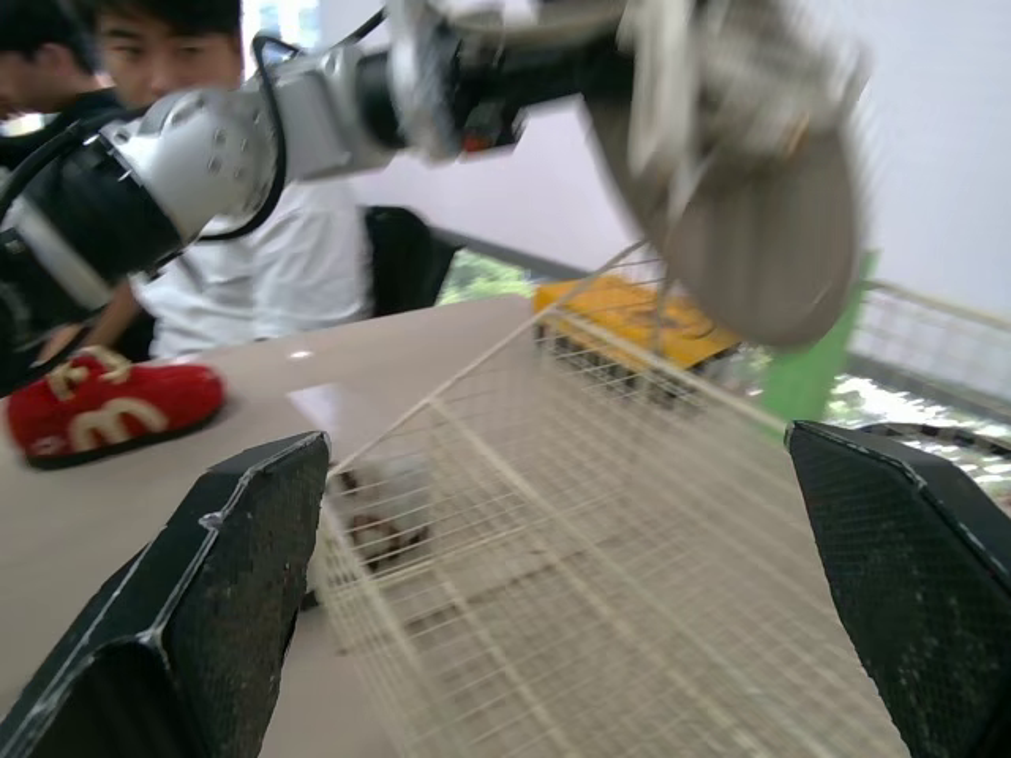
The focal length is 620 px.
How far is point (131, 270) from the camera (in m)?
0.284
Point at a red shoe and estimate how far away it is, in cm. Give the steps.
Position in the image: (100, 406)
Edge pixels: (100, 350), (128, 449)
Span in the image = √((128 - 100)² + (449 - 350)²) = 103 px
True span ≈ 8.5 cm
Distance from the camera = focal length · true span / span in the image = 620 · 8.5 / 103 = 51.2 cm
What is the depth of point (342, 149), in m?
0.299
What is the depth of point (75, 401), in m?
0.472
